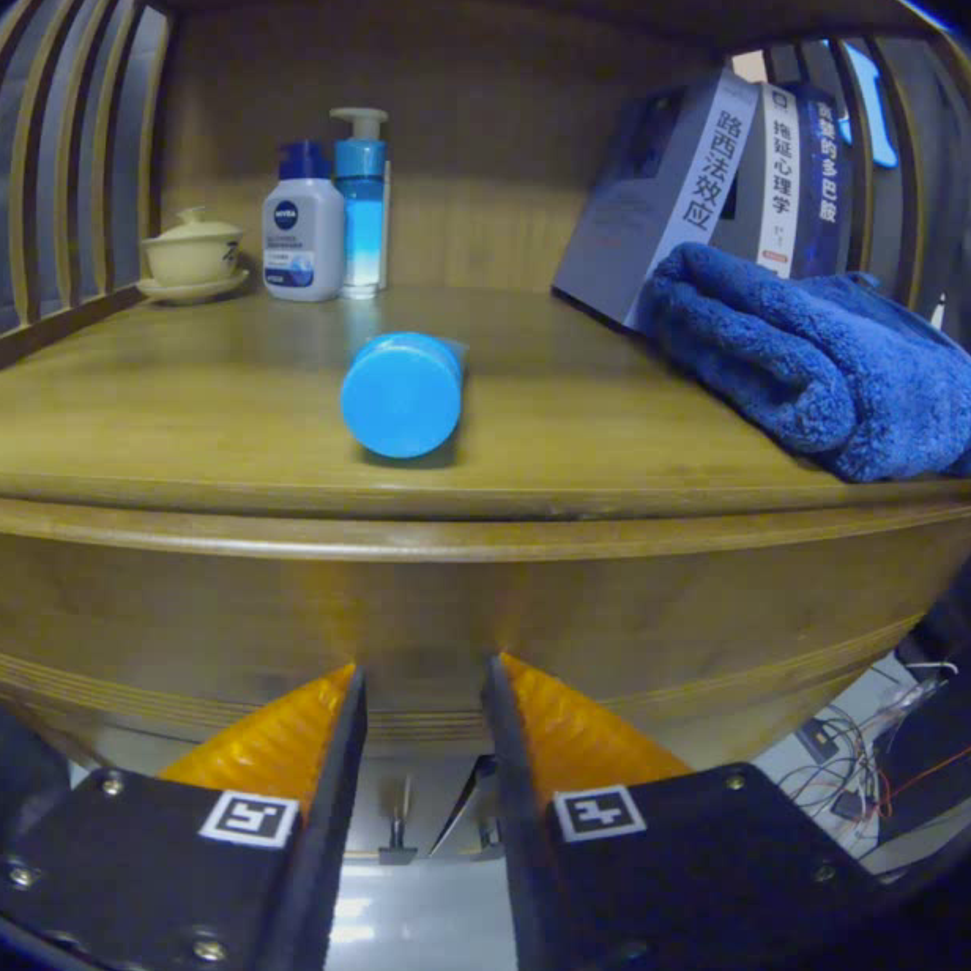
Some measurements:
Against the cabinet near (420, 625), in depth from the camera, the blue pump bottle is farther.
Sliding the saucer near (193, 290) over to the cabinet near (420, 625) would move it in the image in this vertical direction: down.
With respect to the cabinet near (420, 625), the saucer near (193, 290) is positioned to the left in the frame.
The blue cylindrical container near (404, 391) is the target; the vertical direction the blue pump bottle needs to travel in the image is down.
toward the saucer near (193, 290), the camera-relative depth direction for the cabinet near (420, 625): farther
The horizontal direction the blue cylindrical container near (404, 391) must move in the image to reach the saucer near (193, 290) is left.
